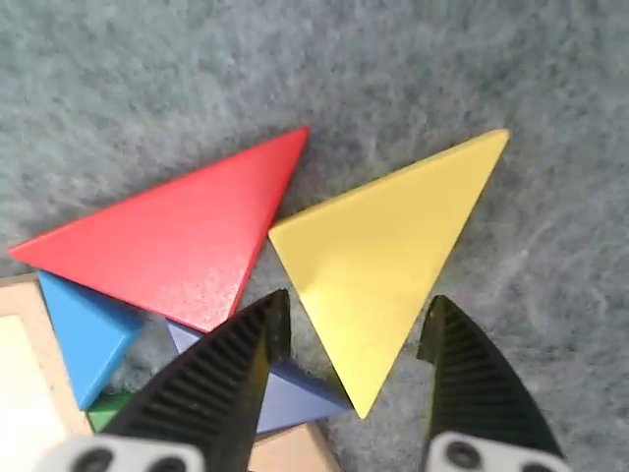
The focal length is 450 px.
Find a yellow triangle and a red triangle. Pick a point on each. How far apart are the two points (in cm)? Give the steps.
Yellow triangle: pixel (383, 256), depth ≈ 12.8 cm
Red triangle: pixel (188, 237), depth ≈ 13.0 cm
Difference in the image plane ≈ 5.7 cm
Depth difference = 13.0 − 12.8 = 0.2 cm
Distance = √(difference in the image plane² + depth difference²) = √(5.7² + 0.2²) = 5.7 cm
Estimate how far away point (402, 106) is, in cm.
12.2
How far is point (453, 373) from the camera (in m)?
0.094
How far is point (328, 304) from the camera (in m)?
0.134
